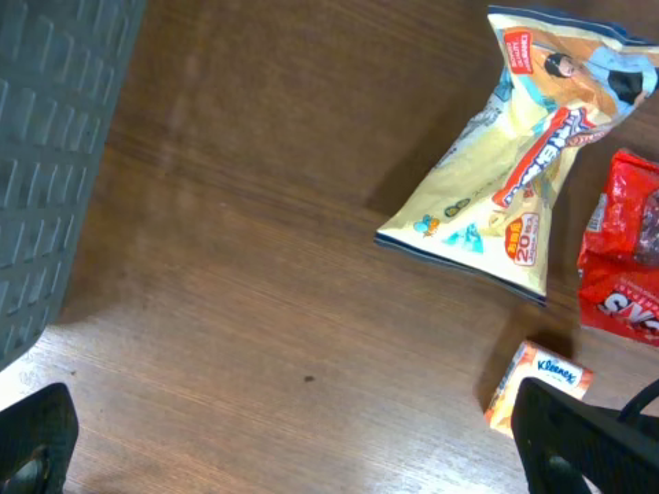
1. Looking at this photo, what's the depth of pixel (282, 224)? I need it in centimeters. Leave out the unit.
36
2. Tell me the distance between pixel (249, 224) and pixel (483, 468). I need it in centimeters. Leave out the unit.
29
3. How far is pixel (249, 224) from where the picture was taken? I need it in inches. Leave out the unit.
14
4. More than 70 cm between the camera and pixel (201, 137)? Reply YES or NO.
NO
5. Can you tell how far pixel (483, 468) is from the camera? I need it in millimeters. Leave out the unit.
389
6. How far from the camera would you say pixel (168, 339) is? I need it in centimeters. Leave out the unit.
37
